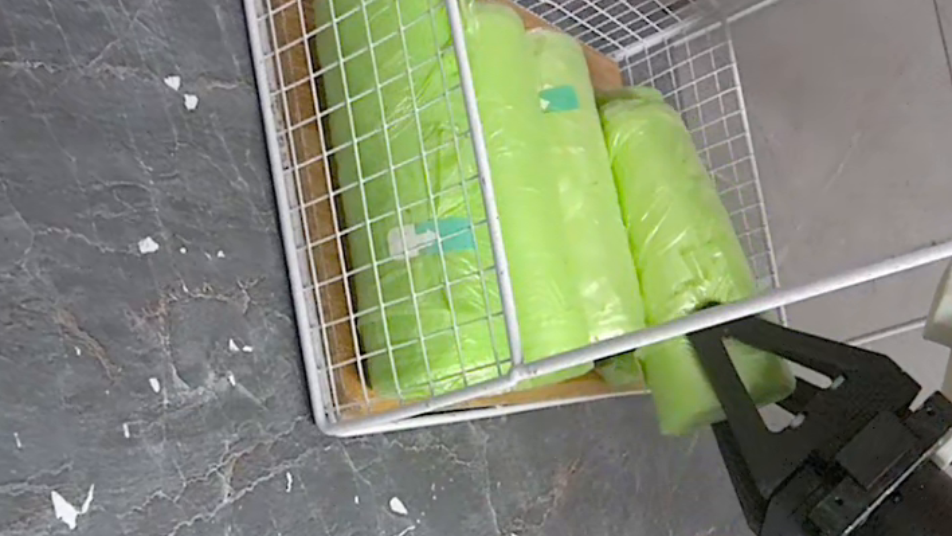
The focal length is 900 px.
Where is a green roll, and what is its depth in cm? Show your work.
Position in the image: (416, 239)
Edge pixels: (336, 190), (475, 168)
Apparent size = sqrt((475 - 336)^2 + (190 - 168)^2) = 141 px
True size ≈ 4.6 cm
Depth = focal length * true size / apparent size = 900 * 4.6 / 141 = 29.4 cm
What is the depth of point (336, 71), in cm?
30.0
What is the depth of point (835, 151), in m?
0.69
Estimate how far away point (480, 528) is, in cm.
36.7
